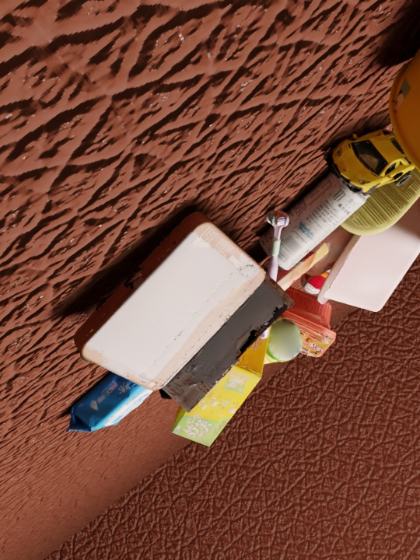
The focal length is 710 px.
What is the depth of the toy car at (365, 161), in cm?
84.3
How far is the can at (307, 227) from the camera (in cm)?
91.3
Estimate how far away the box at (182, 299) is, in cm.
77.6
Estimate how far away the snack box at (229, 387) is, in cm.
111.9
